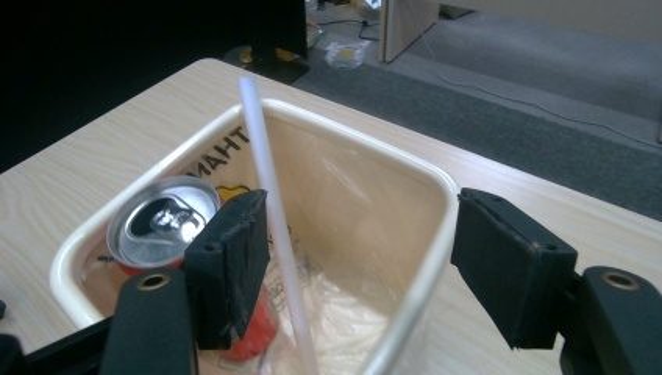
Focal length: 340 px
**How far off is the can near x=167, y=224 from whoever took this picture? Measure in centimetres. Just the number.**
16.3

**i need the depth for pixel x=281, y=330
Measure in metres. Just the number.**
0.270

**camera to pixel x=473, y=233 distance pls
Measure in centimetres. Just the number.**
8.7

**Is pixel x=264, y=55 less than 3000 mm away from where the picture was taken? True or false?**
true

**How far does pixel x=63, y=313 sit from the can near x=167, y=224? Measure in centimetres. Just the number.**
22.7

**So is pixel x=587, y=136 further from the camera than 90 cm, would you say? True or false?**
true

